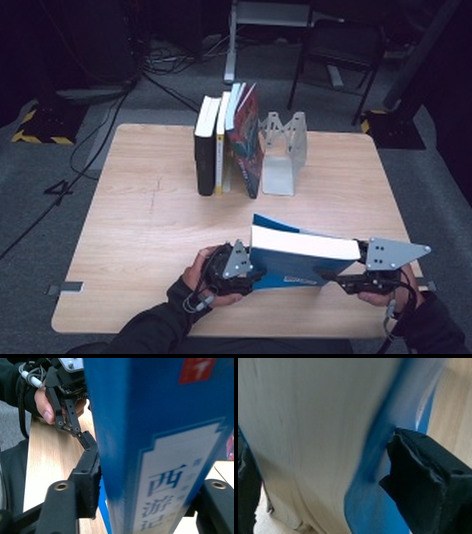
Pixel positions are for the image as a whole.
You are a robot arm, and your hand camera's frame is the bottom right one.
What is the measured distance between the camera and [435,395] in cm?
21.1

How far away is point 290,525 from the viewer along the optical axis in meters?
0.146

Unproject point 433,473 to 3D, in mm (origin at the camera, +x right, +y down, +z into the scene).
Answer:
(22, 8, 83)

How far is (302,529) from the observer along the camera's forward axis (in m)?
0.146

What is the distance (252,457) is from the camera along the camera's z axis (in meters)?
0.088

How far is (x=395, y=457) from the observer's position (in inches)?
3.92

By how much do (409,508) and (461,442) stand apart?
105 millimetres

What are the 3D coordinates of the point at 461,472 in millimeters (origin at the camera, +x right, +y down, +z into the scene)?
(28, 7, 78)

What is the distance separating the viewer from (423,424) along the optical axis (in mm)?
188

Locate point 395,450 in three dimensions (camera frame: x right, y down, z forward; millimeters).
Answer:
(14, 2, 99)

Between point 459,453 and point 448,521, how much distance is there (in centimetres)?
10.7

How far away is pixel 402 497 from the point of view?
97mm

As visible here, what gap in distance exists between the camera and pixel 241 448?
83 mm

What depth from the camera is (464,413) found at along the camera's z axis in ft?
0.654
